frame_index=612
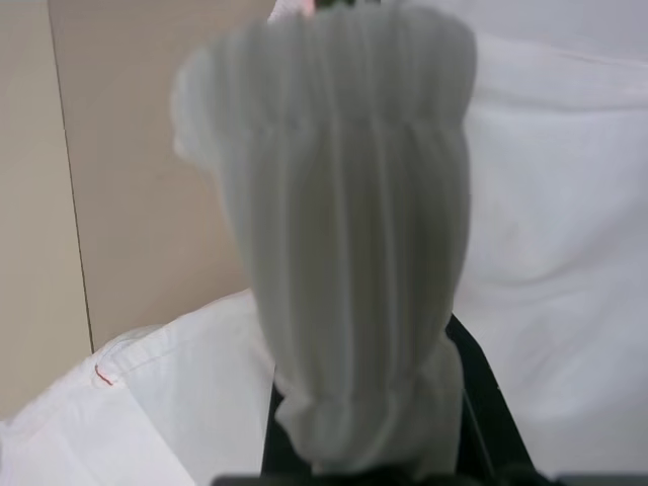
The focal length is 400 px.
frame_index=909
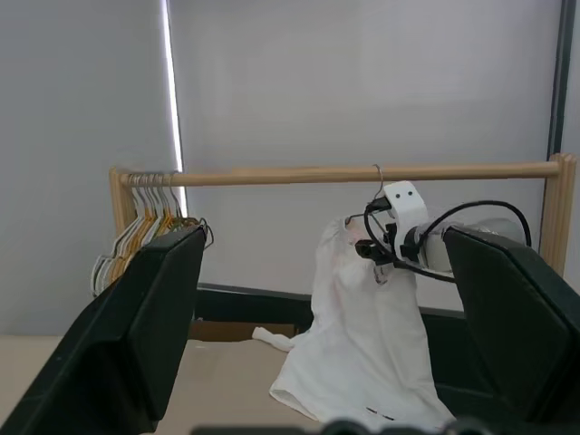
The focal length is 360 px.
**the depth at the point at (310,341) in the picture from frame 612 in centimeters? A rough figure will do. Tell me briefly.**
Approximately 6 centimeters.

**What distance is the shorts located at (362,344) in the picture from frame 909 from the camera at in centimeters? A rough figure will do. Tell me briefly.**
That's 54 centimeters.

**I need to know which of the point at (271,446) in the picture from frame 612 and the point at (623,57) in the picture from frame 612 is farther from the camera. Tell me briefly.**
Probably the point at (623,57) in the picture from frame 612.

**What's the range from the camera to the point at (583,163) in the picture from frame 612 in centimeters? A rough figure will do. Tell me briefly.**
The depth is 17 centimeters.

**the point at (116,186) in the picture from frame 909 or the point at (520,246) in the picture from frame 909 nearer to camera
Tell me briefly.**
Going with the point at (520,246) in the picture from frame 909.

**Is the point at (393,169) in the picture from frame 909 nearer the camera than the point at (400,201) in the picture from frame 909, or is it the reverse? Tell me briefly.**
The point at (400,201) in the picture from frame 909 is closer.

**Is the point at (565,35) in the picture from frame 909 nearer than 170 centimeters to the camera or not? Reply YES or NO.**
YES

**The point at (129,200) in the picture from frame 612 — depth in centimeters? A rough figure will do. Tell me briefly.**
Roughly 27 centimeters from the viewpoint.

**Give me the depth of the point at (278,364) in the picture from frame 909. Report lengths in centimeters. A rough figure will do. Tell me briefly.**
Maybe 61 centimeters.

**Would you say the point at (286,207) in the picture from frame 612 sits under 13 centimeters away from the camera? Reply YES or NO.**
YES

